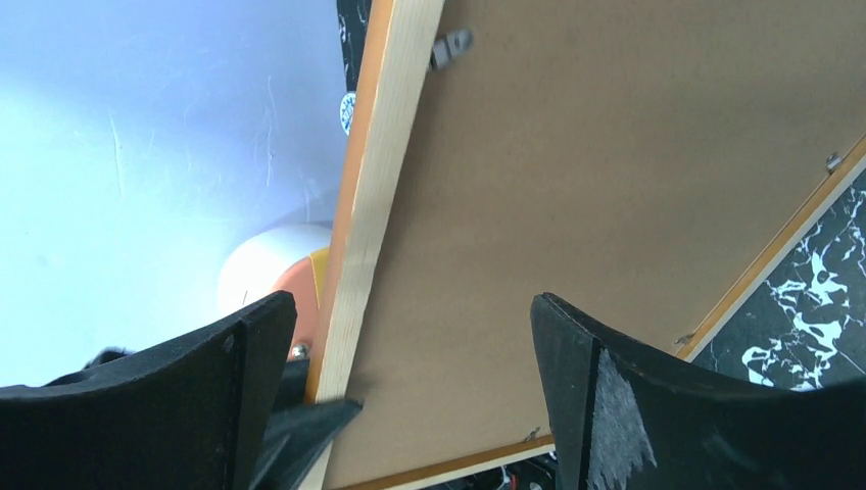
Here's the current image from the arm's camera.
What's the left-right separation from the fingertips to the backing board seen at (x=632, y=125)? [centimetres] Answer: 9.9 cm right
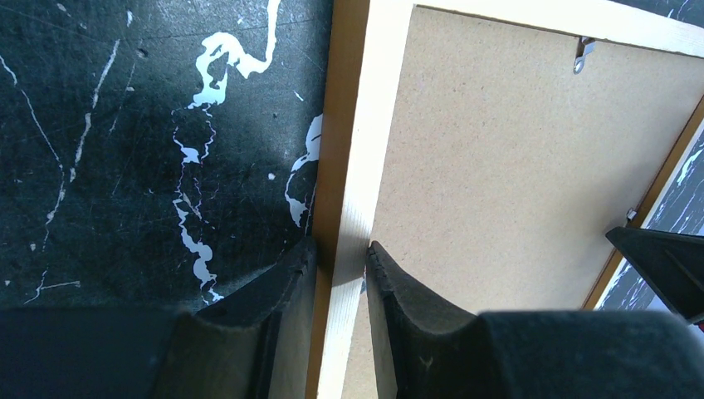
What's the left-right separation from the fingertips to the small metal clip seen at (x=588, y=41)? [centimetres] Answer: 11.7 cm right
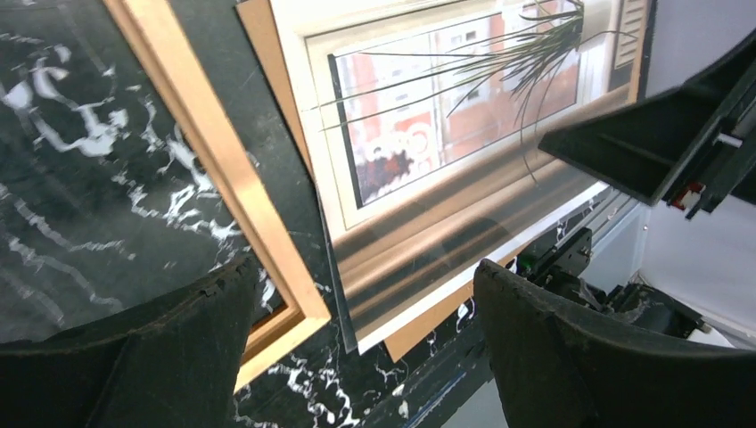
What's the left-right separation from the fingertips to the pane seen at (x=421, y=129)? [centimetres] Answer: 3.8 cm right
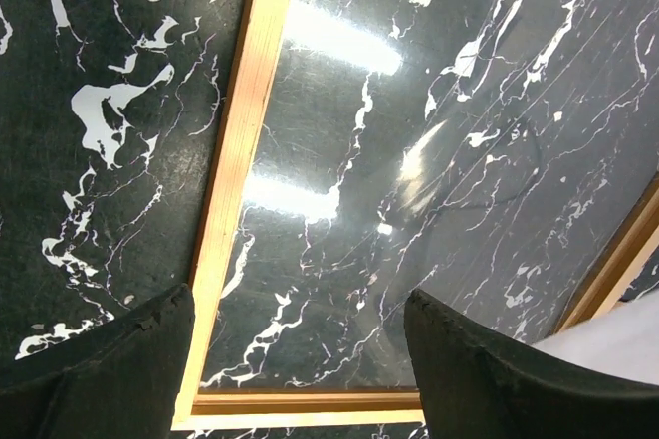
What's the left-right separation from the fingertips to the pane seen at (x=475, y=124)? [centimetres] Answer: 10.2 cm right
